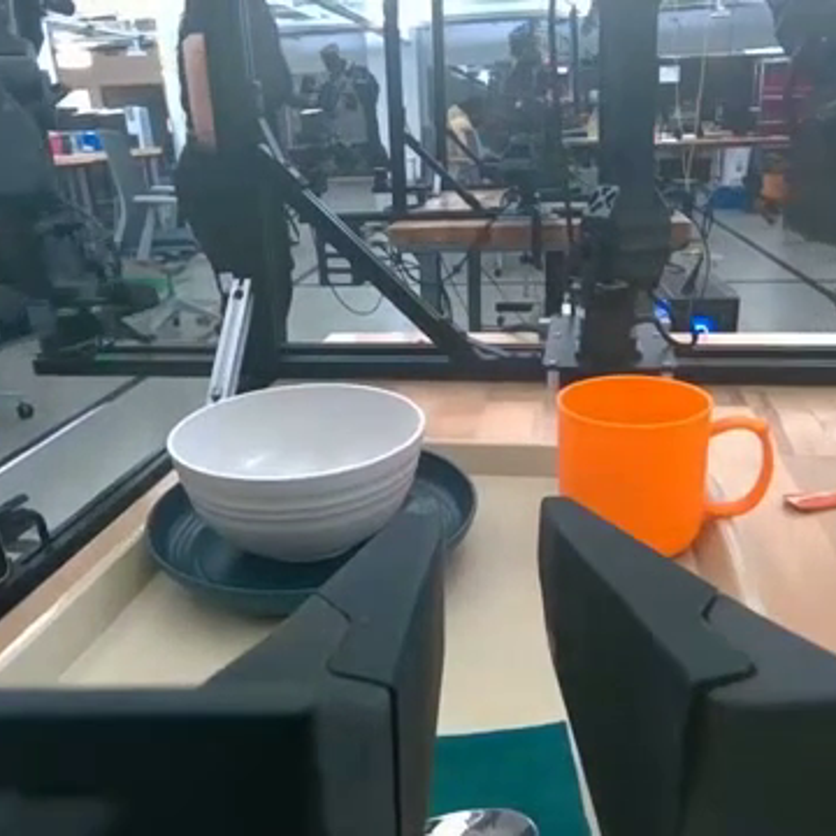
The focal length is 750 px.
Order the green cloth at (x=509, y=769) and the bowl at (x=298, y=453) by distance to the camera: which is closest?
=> The green cloth
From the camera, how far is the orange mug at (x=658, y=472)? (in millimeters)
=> Approximately 404 mm
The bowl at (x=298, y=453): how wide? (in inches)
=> Approximately 5 in
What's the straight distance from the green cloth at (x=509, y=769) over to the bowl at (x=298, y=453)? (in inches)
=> Approximately 11 in
